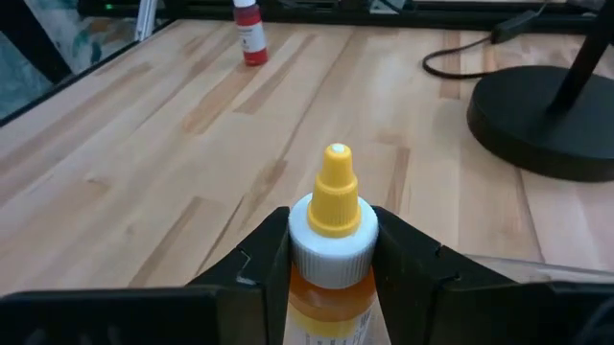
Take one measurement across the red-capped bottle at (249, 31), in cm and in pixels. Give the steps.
Real span: about 3.3 cm
Edge pixels: (239, 34), (263, 29)
Span in the image = sqrt((263 - 239)^2 + (34 - 29)^2) = 25 px
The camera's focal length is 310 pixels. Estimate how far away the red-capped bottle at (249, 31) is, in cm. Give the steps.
Distance from the camera = focal length * real span / span in the image = 310 * 3.3 / 25 = 40.9 cm
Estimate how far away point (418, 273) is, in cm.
6.5
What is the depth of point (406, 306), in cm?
7.2
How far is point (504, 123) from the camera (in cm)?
27.6
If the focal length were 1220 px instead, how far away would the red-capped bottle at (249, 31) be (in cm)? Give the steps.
Distance from the camera = focal length * real span / span in the image = 1220 * 3.3 / 25 = 161.0 cm
